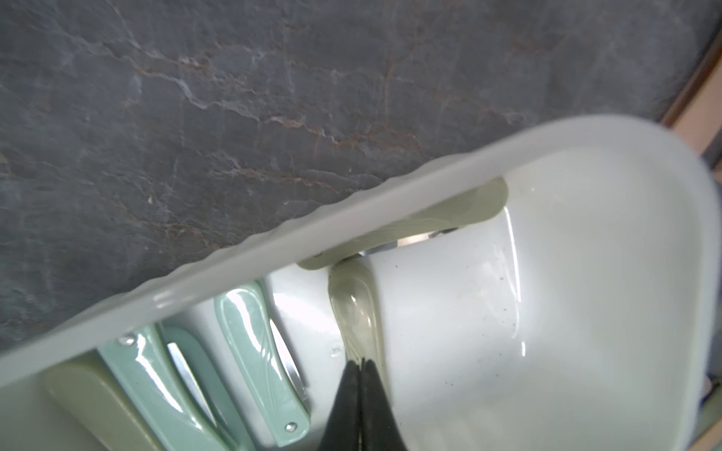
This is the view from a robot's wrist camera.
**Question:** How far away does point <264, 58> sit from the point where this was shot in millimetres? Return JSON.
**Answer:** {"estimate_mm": 96}

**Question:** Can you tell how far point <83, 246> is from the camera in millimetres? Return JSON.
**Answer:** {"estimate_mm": 107}

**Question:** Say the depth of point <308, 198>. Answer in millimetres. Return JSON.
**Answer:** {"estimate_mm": 114}

